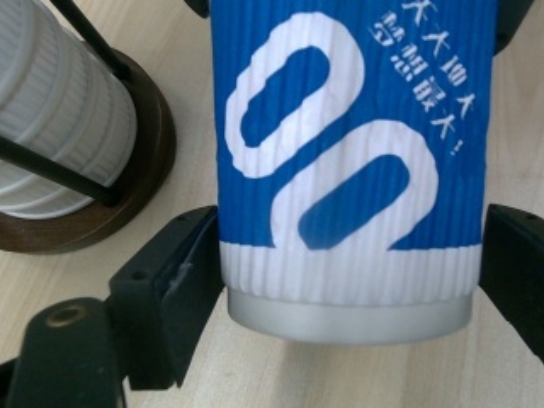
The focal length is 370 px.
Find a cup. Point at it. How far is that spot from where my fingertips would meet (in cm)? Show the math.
Where the fingertips would meet: pixel (348, 228), depth ≈ 11.4 cm
Cup: pixel (352, 80), depth ≈ 5.2 cm
Ahead = object depth − fingertip depth = 5.2 − 11.4 = -6.2 cm
Right of the fingertips ≈ -0.5 cm
Down from the fingertips ≈ -2.5 cm
Straight-line distance = √(ahead² + right² + down²) = √((-6.2)² + (-0.5)² + (-2.5)²) = 6.7 cm
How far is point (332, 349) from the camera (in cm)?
15.2
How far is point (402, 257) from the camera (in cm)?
5.5
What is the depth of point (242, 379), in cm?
15.0
